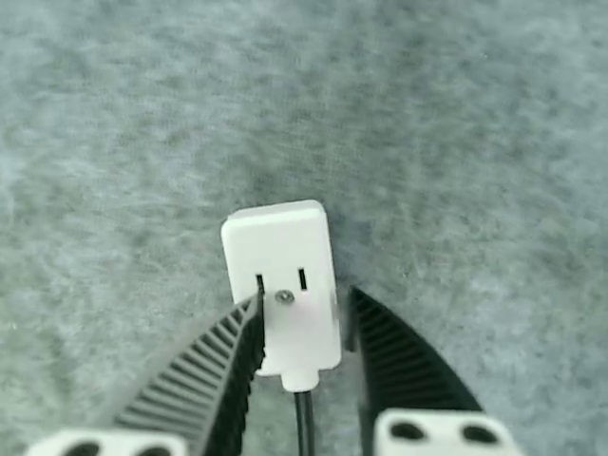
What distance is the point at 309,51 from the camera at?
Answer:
12.9cm
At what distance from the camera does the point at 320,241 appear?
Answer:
11.5cm
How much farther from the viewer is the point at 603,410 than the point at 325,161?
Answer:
2.2cm
